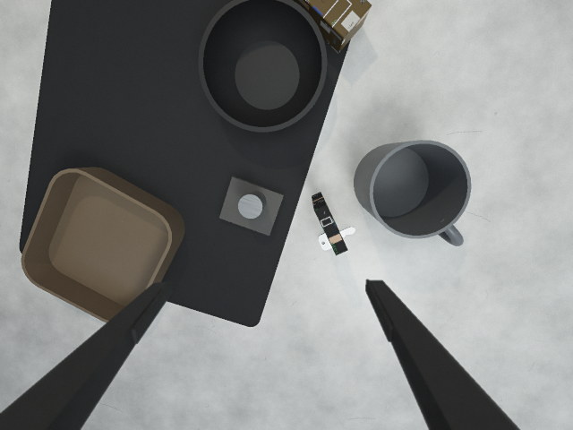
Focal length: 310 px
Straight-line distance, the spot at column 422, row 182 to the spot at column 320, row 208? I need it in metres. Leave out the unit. 0.148
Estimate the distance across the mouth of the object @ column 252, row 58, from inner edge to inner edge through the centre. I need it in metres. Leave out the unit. 0.112
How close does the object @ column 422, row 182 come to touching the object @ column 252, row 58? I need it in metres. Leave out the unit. 0.076
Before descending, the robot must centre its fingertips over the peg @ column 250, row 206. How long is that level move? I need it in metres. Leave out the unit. 0.040
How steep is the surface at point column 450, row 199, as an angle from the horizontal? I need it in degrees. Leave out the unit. 90
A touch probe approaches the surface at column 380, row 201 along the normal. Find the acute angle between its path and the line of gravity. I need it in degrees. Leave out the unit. 0
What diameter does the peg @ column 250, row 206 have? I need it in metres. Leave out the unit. 0.026
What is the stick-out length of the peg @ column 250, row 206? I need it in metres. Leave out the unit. 0.034
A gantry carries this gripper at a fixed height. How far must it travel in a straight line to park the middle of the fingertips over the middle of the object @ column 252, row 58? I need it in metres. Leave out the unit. 0.140
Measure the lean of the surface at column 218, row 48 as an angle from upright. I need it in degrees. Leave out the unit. 28
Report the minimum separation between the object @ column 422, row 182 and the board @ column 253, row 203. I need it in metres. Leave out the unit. 0.080
